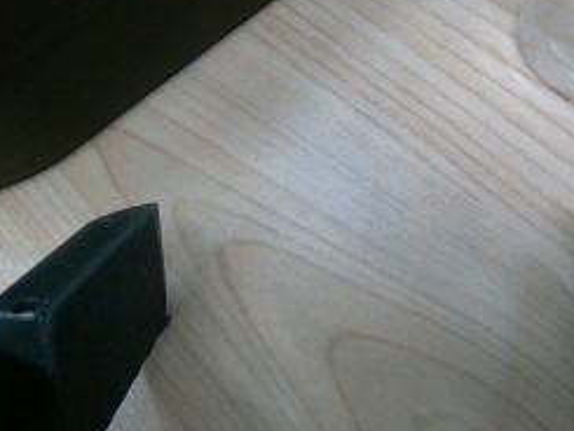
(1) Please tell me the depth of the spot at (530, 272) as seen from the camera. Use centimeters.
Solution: 10.0
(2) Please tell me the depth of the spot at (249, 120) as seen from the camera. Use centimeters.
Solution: 12.2
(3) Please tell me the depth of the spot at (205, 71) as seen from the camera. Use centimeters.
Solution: 12.9
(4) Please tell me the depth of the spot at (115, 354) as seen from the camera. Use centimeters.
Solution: 7.3
